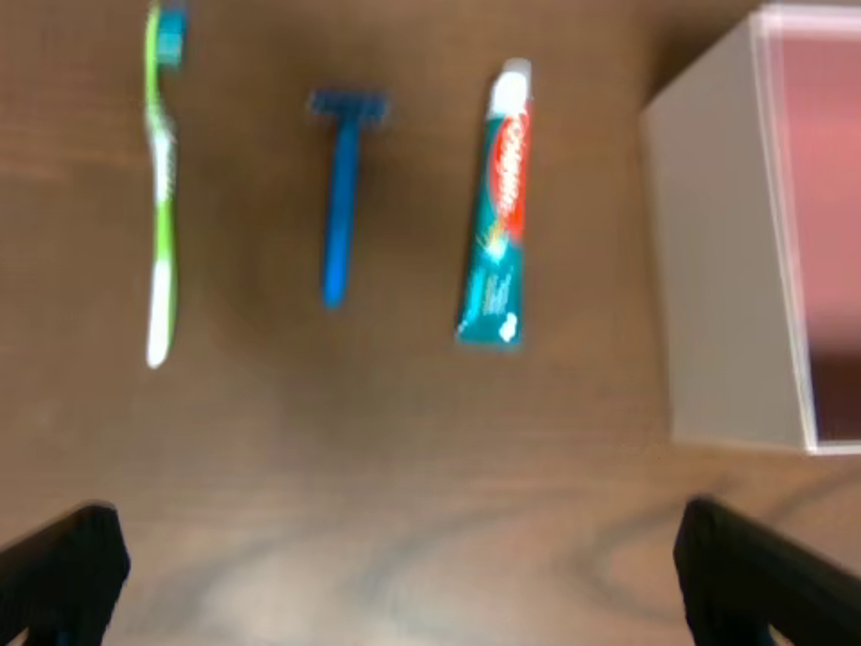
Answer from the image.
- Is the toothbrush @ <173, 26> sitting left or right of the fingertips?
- Confirmed: left.
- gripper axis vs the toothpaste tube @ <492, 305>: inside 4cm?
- no
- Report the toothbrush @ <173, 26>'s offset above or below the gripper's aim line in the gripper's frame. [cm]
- It's 7.9cm up.
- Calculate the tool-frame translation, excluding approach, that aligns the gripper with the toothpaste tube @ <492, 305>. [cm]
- It's 5.4cm right and 5.2cm down.
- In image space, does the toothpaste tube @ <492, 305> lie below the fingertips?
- No.
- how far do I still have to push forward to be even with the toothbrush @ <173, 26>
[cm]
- The toothbrush @ <173, 26>: 27.3cm.
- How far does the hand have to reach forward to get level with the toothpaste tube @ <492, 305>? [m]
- About 0.204m, forward only.
